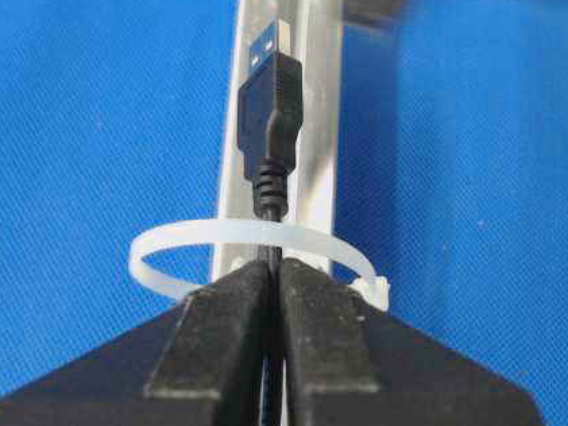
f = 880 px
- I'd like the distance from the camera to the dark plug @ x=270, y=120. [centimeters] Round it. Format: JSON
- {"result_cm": 15}
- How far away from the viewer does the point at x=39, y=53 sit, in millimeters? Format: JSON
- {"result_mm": 268}
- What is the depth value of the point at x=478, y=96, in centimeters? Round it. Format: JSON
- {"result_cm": 28}
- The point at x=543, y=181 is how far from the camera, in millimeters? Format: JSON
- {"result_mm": 267}
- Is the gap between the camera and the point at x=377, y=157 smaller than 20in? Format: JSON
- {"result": true}
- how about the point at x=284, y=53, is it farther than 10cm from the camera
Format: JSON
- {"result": true}
